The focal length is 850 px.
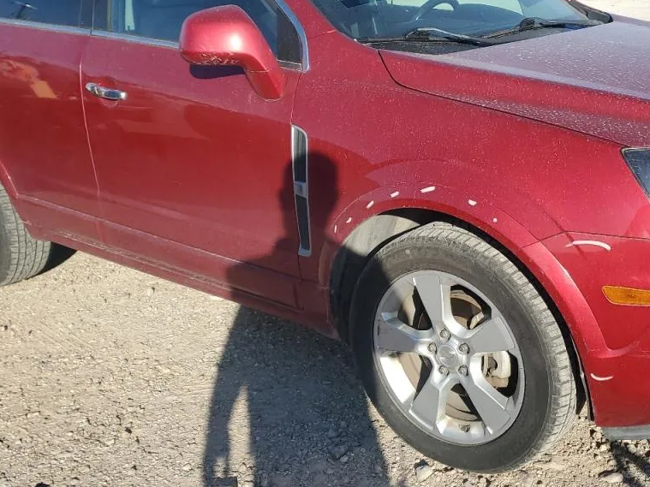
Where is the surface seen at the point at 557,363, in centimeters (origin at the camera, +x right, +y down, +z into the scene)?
(67, 34, 242)

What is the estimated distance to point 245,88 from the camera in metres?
3.05

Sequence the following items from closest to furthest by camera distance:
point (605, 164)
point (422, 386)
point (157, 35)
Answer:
point (605, 164), point (422, 386), point (157, 35)

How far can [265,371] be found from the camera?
11.7 feet

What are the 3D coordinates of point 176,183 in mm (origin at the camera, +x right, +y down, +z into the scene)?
(-577, -237, 3394)

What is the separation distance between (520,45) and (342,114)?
735 millimetres

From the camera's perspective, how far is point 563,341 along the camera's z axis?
7.99 feet

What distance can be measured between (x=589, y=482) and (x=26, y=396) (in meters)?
2.22

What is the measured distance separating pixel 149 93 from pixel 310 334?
1268 millimetres

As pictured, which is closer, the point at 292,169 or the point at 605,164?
the point at 605,164

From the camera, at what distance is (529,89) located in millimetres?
2493

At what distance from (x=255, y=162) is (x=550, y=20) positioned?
1.46 metres

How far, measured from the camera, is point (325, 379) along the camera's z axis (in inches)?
136

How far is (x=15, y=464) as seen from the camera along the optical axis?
10.1 ft

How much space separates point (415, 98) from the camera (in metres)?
2.65

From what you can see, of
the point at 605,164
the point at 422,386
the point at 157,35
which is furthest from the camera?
the point at 157,35

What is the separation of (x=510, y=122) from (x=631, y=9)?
19801 millimetres

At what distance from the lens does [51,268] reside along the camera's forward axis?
16.5ft

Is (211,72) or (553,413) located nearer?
(553,413)

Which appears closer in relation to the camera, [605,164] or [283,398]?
[605,164]

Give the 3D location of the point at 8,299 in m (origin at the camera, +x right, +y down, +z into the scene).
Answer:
(-1.64, 0.29, 4.64)

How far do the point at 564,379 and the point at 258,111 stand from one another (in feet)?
4.56

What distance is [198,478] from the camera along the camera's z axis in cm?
291
